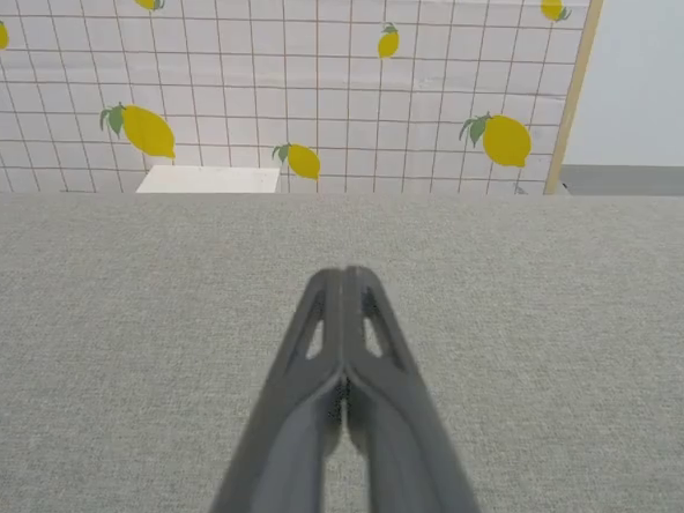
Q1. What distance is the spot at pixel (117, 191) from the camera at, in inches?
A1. Its depth is about 37.8 in.

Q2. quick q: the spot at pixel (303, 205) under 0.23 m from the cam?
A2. No

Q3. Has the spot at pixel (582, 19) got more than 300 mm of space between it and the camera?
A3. Yes

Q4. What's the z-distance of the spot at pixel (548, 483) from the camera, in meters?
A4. Somewhere near 0.239 m.

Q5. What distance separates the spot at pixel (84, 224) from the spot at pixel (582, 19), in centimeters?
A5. Straight line: 72.8 cm.

